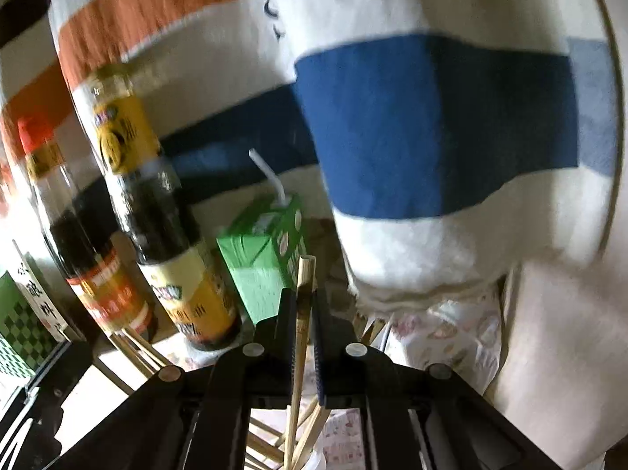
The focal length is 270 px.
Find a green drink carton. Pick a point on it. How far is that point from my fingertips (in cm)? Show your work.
Where the fingertips would meet: at (305, 300), depth ≈ 12.9 cm
Green drink carton: at (262, 246), depth ≈ 16.5 cm
Ahead = object depth - fingertip depth = 16.5 - 12.9 = 3.6 cm
Right of the fingertips ≈ -2.6 cm
Down from the fingertips ≈ -2.4 cm
Total distance = sqrt(ahead^2 + right^2 + down^2) = sqrt(3.6^2 + (-2.6)^2 + (-2.4)^2) = 5.0 cm
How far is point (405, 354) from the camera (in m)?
0.209
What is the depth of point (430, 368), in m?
0.070
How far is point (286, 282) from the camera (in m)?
0.178
